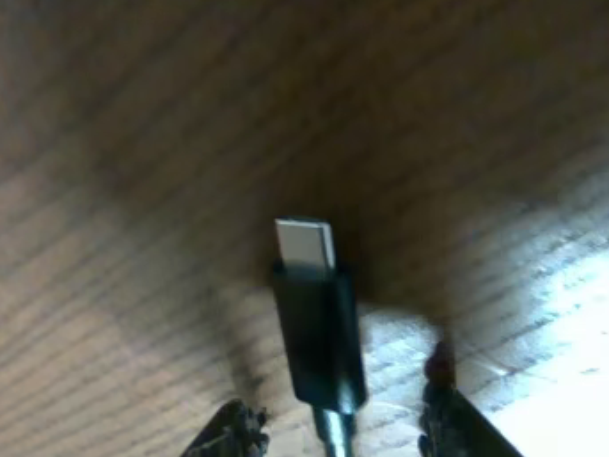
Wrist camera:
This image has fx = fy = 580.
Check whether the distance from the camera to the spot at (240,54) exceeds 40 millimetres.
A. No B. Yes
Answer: B
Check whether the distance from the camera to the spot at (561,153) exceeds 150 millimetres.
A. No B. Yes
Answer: A
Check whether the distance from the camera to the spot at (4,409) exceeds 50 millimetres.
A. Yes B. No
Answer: A
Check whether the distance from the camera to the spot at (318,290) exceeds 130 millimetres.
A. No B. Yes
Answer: A
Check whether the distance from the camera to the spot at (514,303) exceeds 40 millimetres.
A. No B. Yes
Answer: B
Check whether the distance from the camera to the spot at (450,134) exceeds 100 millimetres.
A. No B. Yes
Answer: A
